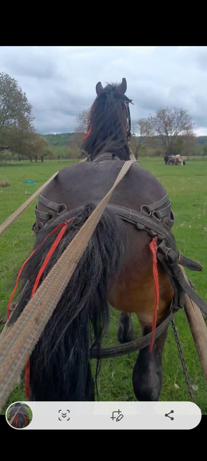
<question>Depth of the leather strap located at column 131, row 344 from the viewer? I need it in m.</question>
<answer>Close to 1.588m.</answer>
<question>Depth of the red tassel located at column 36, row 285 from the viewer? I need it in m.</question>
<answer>Close to 1.127m.</answer>
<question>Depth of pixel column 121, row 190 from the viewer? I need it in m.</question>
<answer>Close to 1.575m.</answer>
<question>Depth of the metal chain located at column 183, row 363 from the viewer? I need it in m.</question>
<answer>Close to 1.686m.</answer>
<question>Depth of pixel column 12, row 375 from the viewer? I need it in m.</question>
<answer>Close to 0.764m.</answer>
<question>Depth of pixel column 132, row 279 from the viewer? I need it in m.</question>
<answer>Close to 1.532m.</answer>
